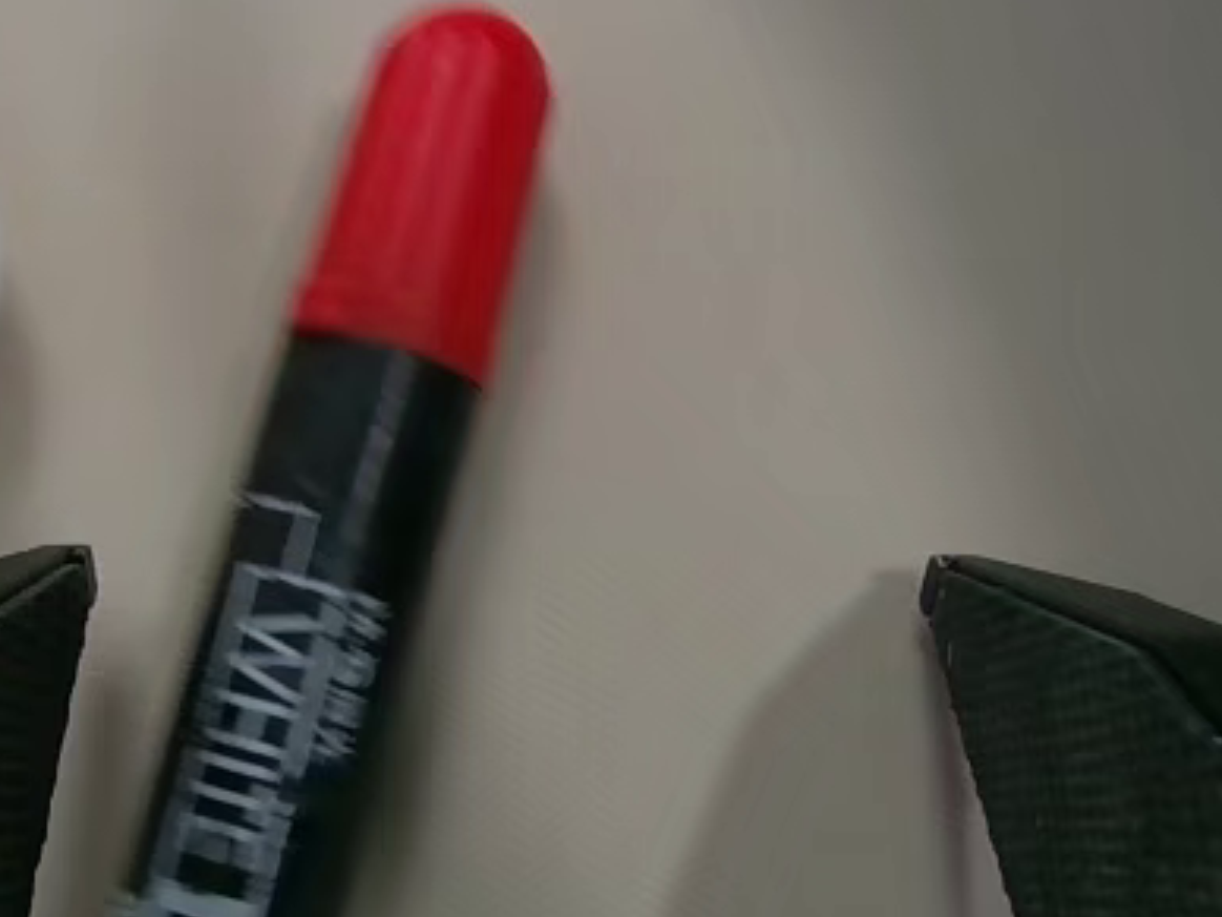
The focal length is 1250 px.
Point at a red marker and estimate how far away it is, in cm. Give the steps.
Pixel: (322, 660)
Edge pixels: (206, 619), (401, 672)
Size in pixels = √((401 - 206)² + (672 - 619)²) = 202 px
Actual size ≈ 1.5 cm
Distance = focal length × actual size / size in pixels = 1250 × 1.5 / 202 = 9.3 cm
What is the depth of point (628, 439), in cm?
10.9
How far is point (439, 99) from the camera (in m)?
0.098
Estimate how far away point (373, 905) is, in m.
0.101
